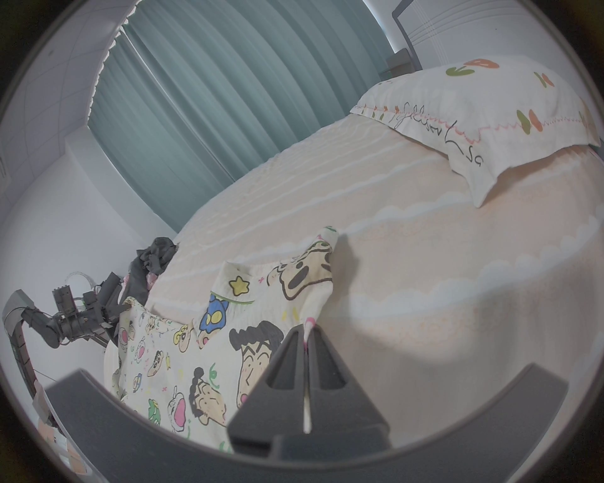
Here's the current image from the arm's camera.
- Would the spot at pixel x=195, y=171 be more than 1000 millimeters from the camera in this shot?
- Yes
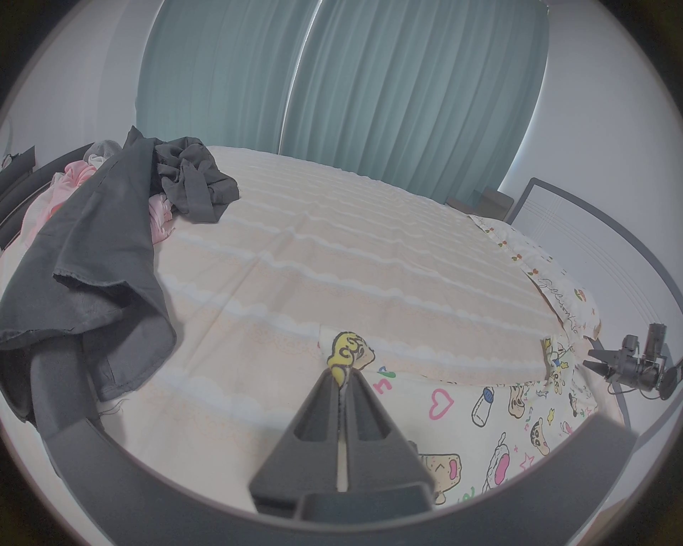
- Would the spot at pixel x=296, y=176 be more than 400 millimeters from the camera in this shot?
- Yes
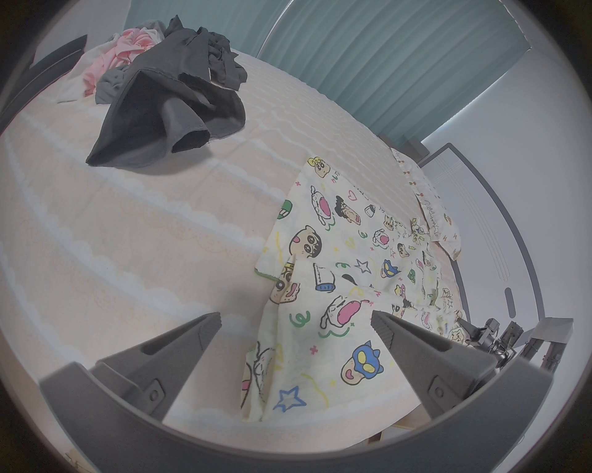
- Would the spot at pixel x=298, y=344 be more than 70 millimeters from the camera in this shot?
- Yes
